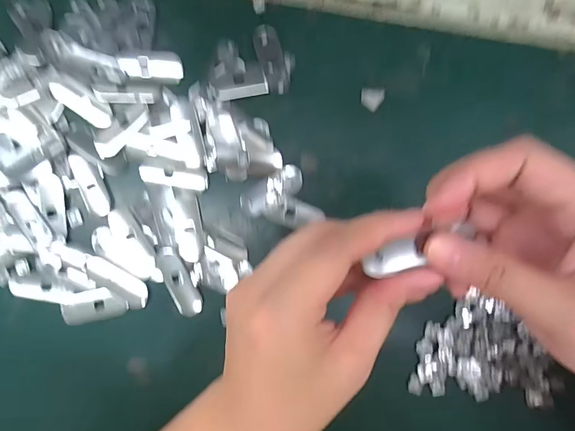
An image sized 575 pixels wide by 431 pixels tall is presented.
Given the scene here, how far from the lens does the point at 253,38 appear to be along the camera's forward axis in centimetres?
30.6

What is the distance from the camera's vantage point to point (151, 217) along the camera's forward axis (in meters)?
0.295

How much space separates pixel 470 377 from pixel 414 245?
174 millimetres

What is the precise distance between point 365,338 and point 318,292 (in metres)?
0.036

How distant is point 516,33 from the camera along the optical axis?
31.8cm

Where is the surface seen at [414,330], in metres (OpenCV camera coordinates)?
(0.093, 0.086, 0.309)

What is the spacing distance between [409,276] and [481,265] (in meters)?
0.028

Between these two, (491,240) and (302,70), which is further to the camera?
(302,70)

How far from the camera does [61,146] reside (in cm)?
28.9

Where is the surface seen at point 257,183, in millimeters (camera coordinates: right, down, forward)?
(-23, -24, 303)

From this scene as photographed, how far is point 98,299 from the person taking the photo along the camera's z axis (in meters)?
0.288

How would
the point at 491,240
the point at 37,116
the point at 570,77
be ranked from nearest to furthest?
the point at 491,240
the point at 37,116
the point at 570,77

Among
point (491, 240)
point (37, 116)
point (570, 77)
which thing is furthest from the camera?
point (570, 77)

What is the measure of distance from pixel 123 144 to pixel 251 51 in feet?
0.397

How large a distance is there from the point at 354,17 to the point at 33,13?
249 millimetres

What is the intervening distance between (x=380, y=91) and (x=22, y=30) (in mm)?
279

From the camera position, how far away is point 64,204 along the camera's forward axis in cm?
29.0

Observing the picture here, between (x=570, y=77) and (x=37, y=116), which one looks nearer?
(x=37, y=116)

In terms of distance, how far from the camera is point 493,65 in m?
0.314

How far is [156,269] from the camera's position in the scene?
0.960 ft

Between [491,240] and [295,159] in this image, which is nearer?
[491,240]

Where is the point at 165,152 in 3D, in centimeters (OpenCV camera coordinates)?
(-9.3, -4.8, 29.7)

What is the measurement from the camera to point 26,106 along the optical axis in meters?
0.288
